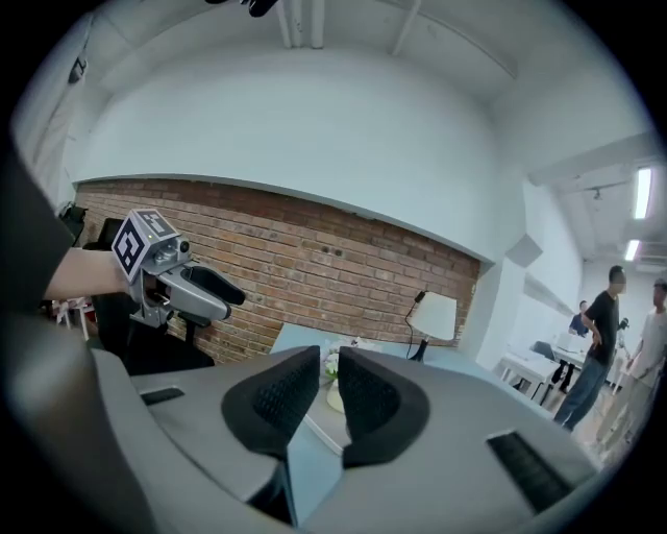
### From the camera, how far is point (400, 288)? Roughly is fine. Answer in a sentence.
From where the picture was taken, point (400, 288) is about 0.85 m away.

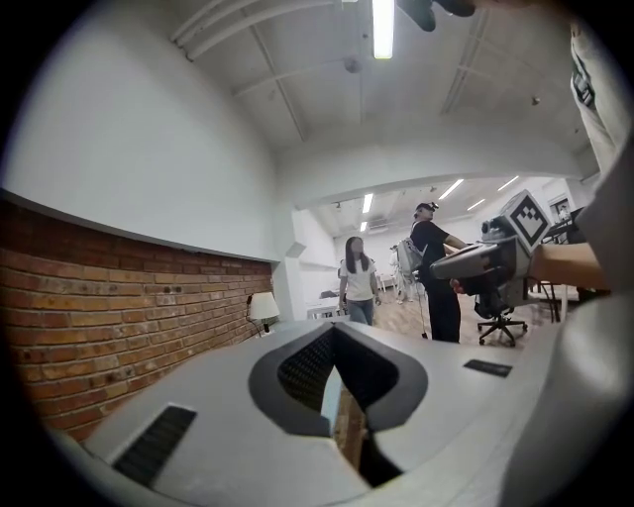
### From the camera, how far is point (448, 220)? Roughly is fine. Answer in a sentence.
From where the picture was taken, point (448, 220) is about 4.25 m away.

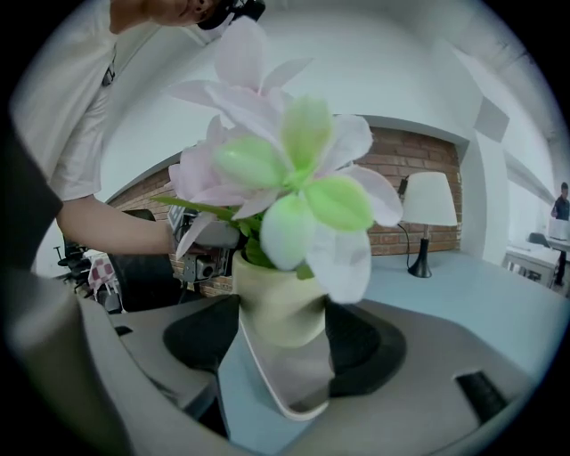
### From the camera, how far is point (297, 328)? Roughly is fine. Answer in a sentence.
From where the picture was taken, point (297, 328) is about 0.08 m away.

